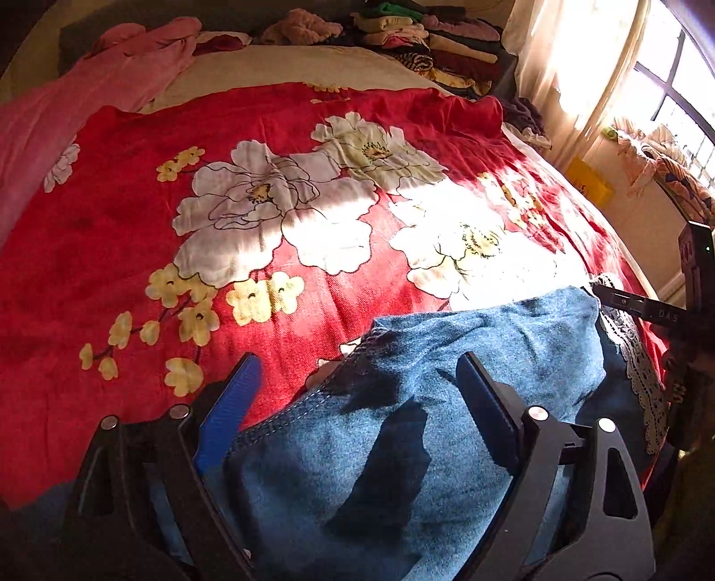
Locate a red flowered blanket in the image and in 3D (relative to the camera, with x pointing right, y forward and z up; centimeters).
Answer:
(267, 178), at (-7.3, 20.9, 8.8)

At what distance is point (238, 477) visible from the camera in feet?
0.277

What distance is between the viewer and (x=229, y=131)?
0.224 meters

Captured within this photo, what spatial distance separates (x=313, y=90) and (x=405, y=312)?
13.93 inches

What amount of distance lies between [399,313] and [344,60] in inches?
40.85

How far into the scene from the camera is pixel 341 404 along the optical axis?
0.357 ft

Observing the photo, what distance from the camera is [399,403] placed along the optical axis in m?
0.114

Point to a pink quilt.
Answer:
(53, 111)

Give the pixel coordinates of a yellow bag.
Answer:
(589, 183)

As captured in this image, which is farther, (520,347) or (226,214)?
(226,214)

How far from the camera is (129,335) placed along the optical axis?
0.383 feet

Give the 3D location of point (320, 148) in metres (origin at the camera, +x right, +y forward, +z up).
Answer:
(-0.036, 0.253, 0.138)

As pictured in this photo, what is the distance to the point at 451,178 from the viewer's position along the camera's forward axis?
27.6cm

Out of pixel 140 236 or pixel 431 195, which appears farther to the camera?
pixel 431 195

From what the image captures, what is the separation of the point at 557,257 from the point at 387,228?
18.7cm

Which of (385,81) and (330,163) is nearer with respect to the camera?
(330,163)

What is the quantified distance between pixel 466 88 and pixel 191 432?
75.15 inches

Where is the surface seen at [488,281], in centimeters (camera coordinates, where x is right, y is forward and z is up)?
(9.7, 18.6, 0.2)

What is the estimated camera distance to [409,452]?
0.339ft

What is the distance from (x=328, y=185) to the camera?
0.215 metres
